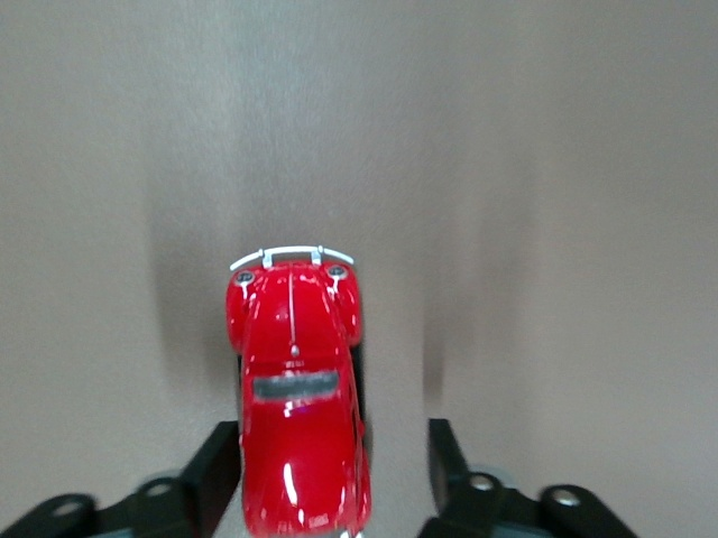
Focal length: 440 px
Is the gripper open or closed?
It is open.

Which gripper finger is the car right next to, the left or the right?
The car is right next to the left gripper finger.

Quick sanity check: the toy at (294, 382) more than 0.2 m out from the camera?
no

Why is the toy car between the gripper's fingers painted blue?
The toy car is red, not blue.

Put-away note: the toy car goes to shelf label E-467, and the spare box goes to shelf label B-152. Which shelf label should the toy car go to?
The toy car should go to shelf label E-467.

